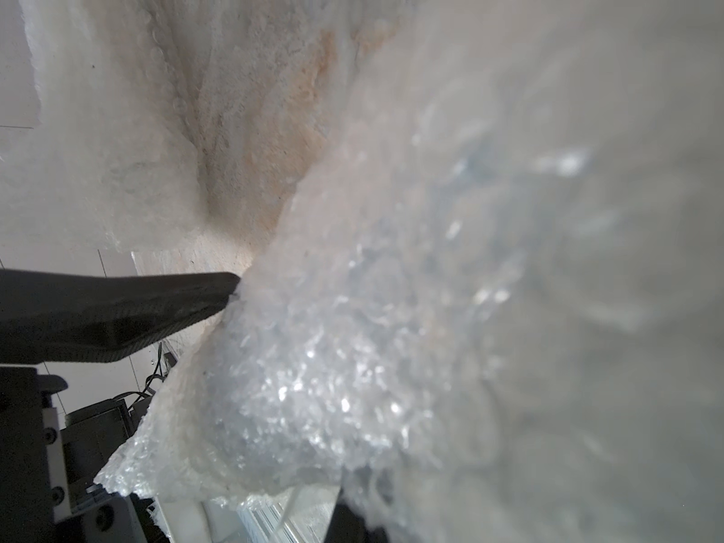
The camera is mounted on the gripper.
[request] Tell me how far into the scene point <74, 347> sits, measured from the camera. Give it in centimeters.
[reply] 12.2 centimeters.
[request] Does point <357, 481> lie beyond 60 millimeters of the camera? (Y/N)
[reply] Y.
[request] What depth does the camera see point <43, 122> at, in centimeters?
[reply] 18.1 centimeters.
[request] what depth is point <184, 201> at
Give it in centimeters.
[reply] 21.1 centimeters.
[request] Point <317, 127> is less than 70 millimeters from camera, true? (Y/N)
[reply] N.
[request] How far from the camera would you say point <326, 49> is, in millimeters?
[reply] 114 millimeters.
